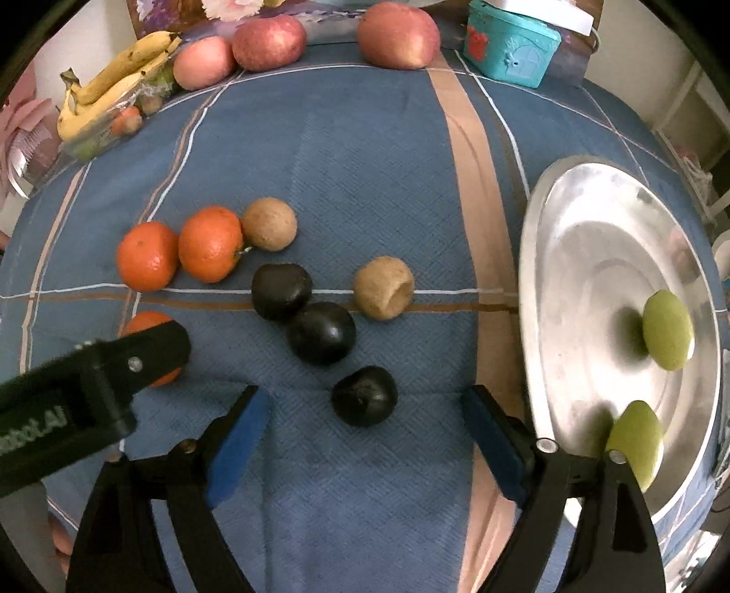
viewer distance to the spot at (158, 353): 7 cm.
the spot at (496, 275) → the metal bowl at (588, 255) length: 7 cm.
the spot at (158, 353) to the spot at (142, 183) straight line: 17 cm.
